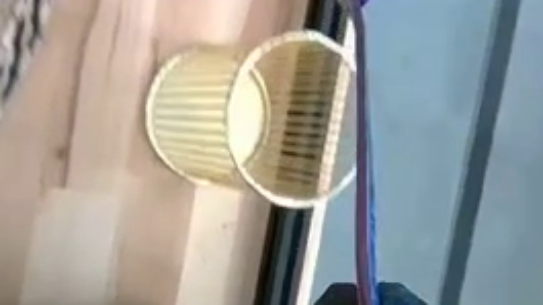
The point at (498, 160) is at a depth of 63.0 in.
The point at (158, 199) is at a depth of 14.9 in.
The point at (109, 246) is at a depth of 14.4 in.
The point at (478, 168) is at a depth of 61.6 in.
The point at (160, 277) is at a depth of 15.0 in.
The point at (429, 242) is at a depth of 58.9 in.
